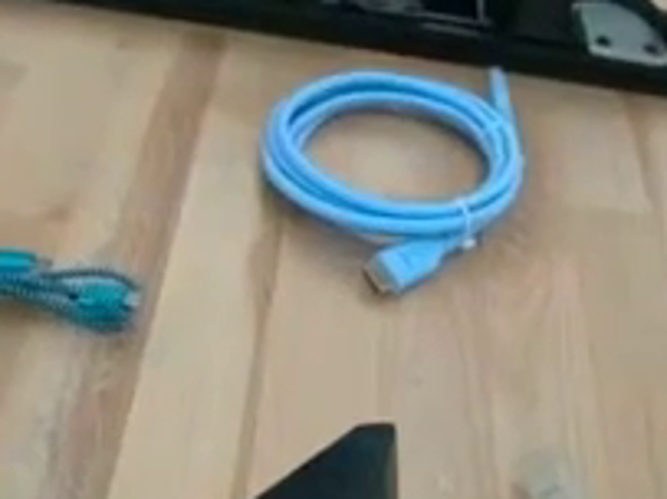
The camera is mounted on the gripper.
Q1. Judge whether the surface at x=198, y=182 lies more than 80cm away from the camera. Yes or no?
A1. no

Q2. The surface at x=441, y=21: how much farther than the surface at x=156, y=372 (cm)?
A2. 20.4cm

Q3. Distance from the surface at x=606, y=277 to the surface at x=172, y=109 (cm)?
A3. 23.9cm

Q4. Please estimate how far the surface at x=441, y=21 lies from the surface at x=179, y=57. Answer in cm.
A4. 15.5cm

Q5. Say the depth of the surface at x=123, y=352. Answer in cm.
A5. 43.6cm

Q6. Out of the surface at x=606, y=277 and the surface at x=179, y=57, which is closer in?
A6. the surface at x=606, y=277

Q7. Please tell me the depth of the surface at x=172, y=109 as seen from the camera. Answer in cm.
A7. 56.4cm

